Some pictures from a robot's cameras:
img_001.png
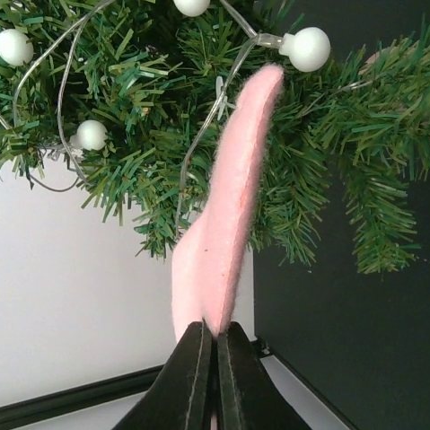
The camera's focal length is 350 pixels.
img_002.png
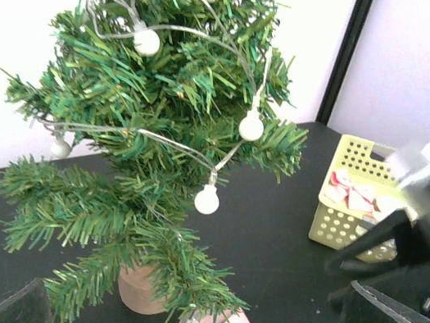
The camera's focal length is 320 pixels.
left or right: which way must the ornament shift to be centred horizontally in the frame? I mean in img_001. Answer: right
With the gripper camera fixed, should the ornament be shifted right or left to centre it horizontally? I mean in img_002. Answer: right
